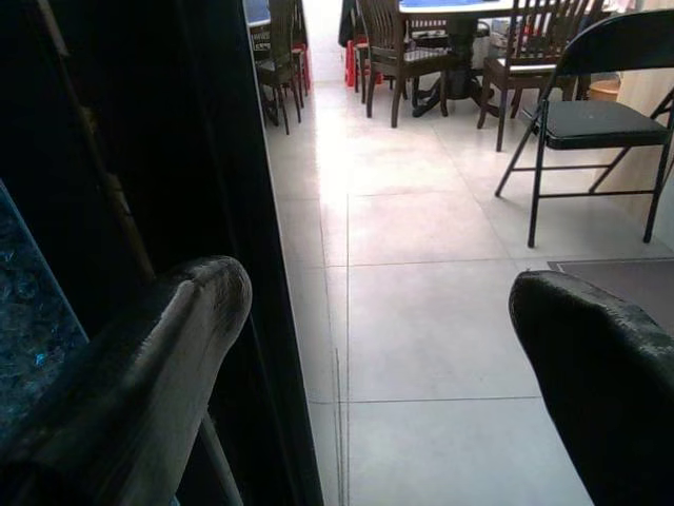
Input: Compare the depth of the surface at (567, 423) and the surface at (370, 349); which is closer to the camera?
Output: surface at (567, 423)
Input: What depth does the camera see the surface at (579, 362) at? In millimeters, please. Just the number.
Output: 76
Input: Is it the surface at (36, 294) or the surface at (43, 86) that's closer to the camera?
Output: surface at (43, 86)
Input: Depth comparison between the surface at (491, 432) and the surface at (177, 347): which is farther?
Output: surface at (491, 432)
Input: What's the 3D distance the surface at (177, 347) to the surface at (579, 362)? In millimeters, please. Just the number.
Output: 70
